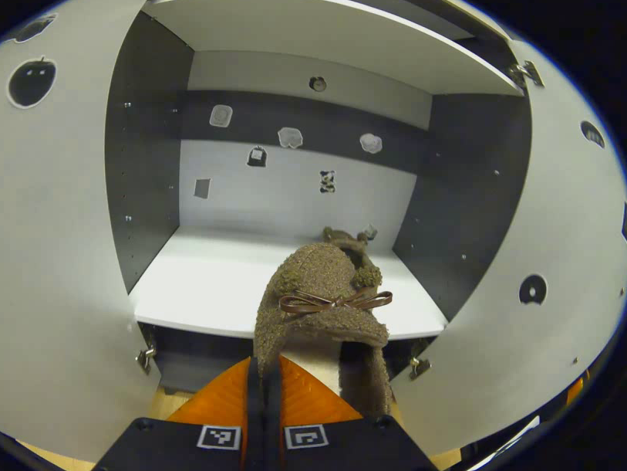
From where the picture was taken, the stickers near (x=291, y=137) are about 44.4cm away.
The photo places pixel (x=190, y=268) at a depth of 38.6cm.
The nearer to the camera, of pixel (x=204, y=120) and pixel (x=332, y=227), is pixel (x=204, y=120).
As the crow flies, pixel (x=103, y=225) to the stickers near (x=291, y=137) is 37.2cm.
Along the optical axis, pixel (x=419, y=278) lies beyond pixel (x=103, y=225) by 32.0cm.
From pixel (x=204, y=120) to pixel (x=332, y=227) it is 37.3cm.
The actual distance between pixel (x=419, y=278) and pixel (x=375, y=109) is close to 40.4cm.
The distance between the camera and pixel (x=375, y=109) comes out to 42.8cm.
